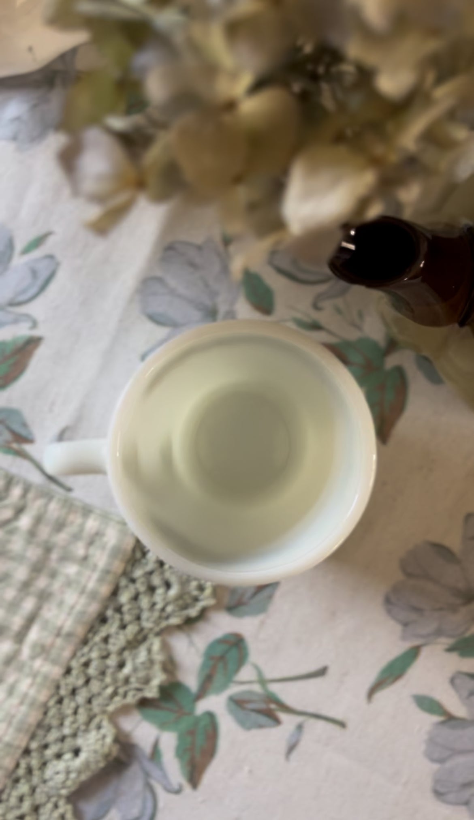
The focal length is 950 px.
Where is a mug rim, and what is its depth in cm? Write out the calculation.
Pixel: (352, 402)
Endpoints: (224, 582), (271, 324)
Apparent size = √((271 - 224)² + (582 - 324)²) = 262 px
Actual size ≈ 8.8 cm
Depth = focal length · actual size / apparent size = 950 · 8.8 / 262 = 31.9 cm
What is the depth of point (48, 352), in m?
0.386
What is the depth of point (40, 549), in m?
0.373
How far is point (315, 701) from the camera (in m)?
0.369
